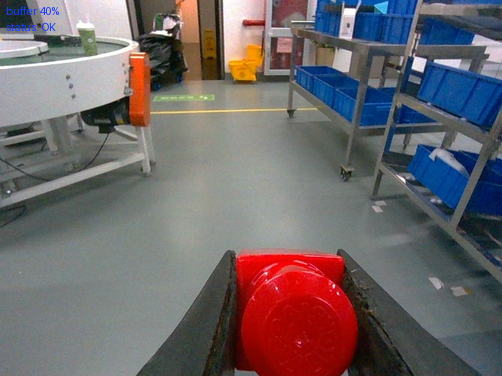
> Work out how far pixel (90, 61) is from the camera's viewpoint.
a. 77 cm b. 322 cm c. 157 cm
c. 157 cm
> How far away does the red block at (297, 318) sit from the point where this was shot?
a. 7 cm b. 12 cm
a. 7 cm
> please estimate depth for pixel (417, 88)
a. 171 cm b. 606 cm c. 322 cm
a. 171 cm
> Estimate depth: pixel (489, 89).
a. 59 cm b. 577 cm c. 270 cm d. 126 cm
d. 126 cm
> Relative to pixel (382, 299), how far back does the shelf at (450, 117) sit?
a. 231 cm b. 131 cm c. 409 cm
b. 131 cm
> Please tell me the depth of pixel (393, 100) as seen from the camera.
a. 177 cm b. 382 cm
a. 177 cm
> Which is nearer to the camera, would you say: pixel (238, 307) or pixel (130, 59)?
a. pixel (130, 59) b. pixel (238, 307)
b. pixel (238, 307)
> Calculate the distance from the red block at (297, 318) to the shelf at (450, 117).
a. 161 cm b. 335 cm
a. 161 cm
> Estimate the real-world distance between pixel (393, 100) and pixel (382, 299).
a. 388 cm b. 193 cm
b. 193 cm
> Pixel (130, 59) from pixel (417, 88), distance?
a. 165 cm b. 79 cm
a. 165 cm
